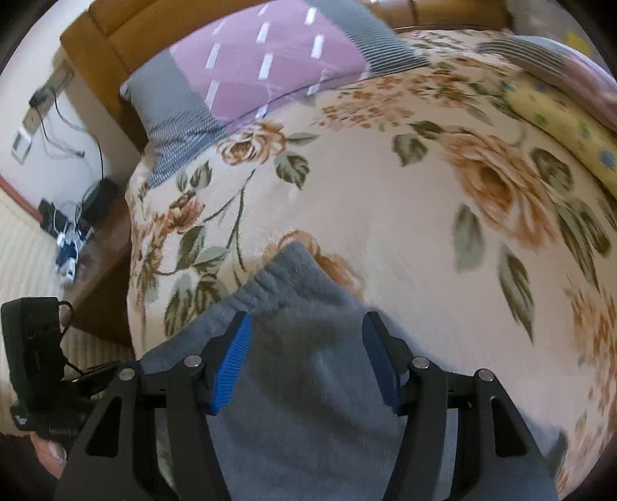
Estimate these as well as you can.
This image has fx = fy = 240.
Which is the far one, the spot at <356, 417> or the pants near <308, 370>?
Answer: the pants near <308, 370>
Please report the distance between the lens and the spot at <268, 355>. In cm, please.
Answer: approx. 15.3 centimetres
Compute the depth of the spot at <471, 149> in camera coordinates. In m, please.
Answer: approx. 0.220 metres
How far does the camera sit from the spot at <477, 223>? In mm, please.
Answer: approx. 183 millimetres
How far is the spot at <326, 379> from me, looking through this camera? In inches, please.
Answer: approx. 5.0 inches
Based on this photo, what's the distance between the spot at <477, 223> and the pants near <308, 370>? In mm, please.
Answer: approx. 196 millimetres
